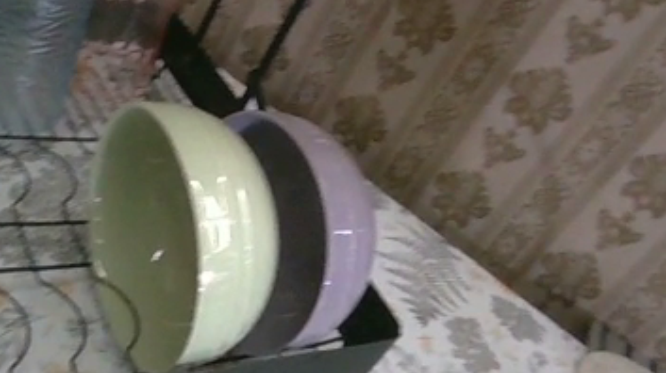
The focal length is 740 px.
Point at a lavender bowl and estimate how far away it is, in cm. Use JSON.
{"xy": [319, 187], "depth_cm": 40.8}
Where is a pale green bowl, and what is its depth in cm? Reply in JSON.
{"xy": [206, 255], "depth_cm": 35.4}
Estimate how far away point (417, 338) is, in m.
0.617
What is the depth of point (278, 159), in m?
0.435
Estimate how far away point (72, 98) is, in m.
0.615
